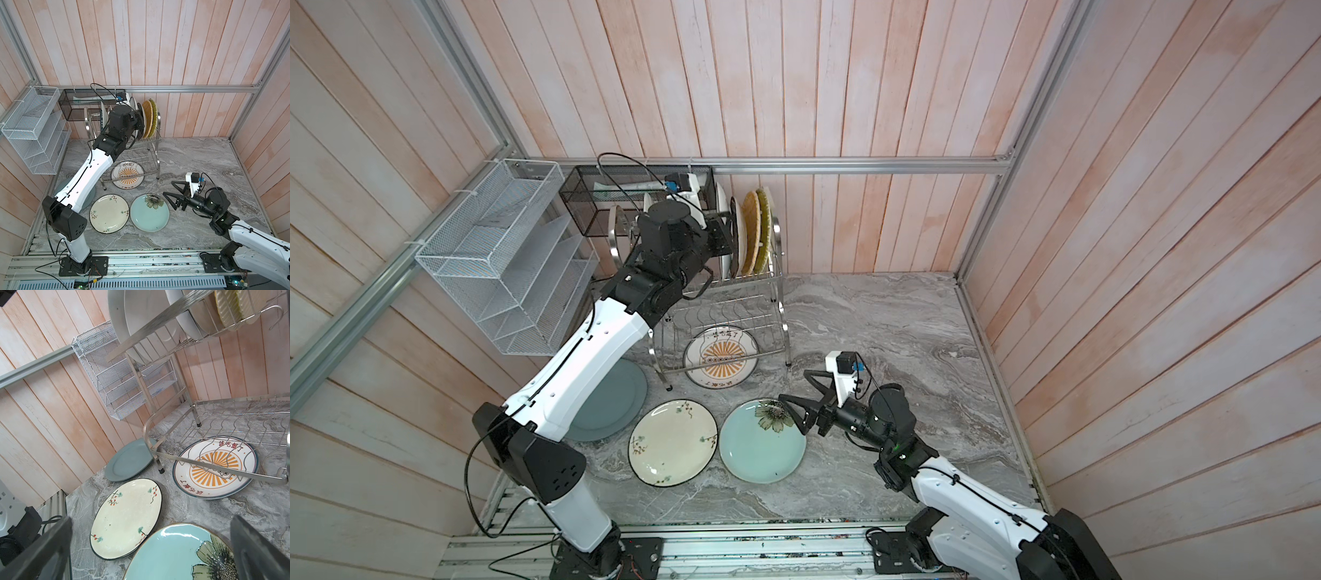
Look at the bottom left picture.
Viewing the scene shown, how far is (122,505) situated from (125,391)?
1.397ft

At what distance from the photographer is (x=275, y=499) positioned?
0.929 feet

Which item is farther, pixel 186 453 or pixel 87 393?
pixel 87 393

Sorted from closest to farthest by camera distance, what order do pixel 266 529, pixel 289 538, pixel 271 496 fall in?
pixel 289 538 < pixel 266 529 < pixel 271 496

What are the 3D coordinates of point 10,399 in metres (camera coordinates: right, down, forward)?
(-0.478, -0.120, 0.599)

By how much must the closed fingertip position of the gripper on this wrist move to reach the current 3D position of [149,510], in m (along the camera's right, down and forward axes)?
(0.006, 0.120, 0.296)

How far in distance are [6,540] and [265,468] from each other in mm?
546

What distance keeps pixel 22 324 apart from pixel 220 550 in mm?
830

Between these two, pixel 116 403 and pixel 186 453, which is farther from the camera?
pixel 116 403

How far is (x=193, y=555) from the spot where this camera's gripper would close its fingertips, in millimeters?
236

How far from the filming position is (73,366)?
0.665m

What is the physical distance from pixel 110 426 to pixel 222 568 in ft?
2.123

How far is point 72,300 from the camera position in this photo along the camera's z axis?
2.081 feet

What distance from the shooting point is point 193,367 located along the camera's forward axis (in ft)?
2.558

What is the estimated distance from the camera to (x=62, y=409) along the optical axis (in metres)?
0.677

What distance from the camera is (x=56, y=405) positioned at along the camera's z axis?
0.664m

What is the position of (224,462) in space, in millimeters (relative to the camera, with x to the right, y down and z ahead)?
(205, 65, 406)

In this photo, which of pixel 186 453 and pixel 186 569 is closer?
pixel 186 569

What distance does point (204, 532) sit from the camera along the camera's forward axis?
0.282 meters

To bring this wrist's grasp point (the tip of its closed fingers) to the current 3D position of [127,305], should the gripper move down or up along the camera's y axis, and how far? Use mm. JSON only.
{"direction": "up", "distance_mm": 280}

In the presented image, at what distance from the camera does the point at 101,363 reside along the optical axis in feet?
2.084

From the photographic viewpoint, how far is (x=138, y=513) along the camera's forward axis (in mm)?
406

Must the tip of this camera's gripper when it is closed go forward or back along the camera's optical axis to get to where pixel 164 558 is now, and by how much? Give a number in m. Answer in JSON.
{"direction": "forward", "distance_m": 0.193}

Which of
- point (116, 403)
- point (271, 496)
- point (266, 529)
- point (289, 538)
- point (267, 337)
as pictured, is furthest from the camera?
point (116, 403)

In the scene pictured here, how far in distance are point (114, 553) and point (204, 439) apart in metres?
0.374

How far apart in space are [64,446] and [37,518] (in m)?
0.368

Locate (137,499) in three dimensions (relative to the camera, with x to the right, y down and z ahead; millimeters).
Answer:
(-20, 164, 441)
